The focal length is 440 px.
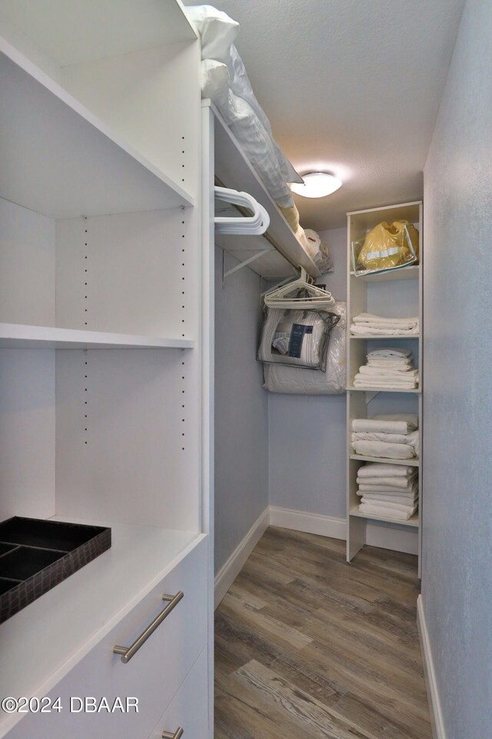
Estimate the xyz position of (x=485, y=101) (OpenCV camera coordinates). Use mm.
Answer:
(504, -563, 917)

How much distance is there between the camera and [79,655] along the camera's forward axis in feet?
2.23

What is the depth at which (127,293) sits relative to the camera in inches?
46.4

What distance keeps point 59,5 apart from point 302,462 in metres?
2.87

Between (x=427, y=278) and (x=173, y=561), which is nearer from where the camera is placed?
(x=173, y=561)

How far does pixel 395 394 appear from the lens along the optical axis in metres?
2.95

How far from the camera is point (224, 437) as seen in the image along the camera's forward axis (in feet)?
8.00

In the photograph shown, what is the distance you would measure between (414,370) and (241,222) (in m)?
1.76

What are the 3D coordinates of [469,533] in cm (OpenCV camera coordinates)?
(53, 39, 103)

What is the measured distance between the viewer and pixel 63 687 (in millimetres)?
644

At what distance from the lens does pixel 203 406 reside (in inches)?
44.9

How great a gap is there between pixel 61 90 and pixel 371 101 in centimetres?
135

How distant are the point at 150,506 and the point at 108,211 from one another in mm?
796

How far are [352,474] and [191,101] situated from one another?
232cm

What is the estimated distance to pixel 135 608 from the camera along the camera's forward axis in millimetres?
814

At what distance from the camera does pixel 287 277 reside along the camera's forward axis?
312 cm

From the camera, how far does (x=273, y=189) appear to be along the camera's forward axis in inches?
67.7

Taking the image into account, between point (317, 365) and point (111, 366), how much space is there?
182cm

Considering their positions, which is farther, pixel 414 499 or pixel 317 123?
pixel 414 499

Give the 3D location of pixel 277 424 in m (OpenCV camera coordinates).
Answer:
(0.24, 0.42, 3.33)

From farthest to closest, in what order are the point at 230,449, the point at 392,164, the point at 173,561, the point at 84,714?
1. the point at 230,449
2. the point at 392,164
3. the point at 173,561
4. the point at 84,714

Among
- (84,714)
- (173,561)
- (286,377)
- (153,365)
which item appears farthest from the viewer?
(286,377)

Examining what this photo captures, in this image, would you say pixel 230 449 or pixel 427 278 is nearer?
pixel 427 278
